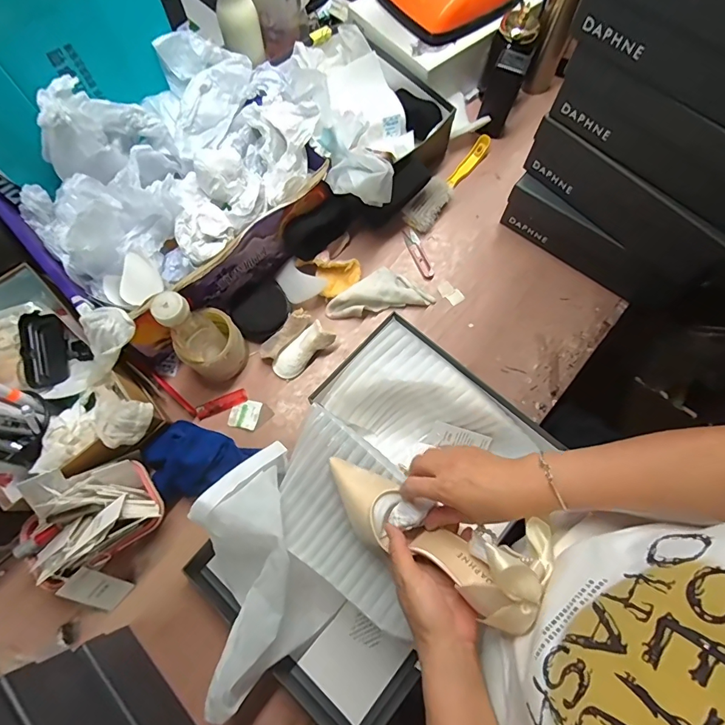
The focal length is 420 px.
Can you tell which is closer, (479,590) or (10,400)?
(479,590)

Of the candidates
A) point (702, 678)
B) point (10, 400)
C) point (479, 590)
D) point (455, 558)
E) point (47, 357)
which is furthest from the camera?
point (47, 357)

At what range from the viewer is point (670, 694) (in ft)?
0.684

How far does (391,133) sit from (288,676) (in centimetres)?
86.1

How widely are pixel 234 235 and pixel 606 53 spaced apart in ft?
1.626

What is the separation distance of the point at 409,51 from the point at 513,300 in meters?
0.477

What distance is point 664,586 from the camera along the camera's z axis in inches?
9.77

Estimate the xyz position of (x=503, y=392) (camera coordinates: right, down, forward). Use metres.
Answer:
(0.220, 0.047, 0.653)

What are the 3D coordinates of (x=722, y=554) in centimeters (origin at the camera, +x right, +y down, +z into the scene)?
(20.3, 10.8, 23.8)

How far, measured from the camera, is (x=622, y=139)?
1.710 ft

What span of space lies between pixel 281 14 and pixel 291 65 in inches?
2.98

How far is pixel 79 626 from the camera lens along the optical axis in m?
0.545

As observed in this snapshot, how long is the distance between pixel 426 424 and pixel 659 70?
482mm

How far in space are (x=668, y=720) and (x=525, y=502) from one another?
0.196 metres

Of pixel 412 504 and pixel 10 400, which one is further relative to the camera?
pixel 10 400

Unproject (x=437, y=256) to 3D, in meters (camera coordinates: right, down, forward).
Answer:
(0.130, -0.184, 0.729)

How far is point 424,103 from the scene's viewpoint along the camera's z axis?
742 millimetres

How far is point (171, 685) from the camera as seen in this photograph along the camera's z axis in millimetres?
530

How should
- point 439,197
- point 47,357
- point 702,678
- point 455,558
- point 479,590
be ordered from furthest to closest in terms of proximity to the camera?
1. point 439,197
2. point 47,357
3. point 455,558
4. point 479,590
5. point 702,678

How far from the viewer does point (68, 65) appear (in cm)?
53.8

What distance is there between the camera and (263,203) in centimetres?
59.0

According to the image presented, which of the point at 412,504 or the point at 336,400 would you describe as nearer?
the point at 412,504

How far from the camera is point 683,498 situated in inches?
13.69
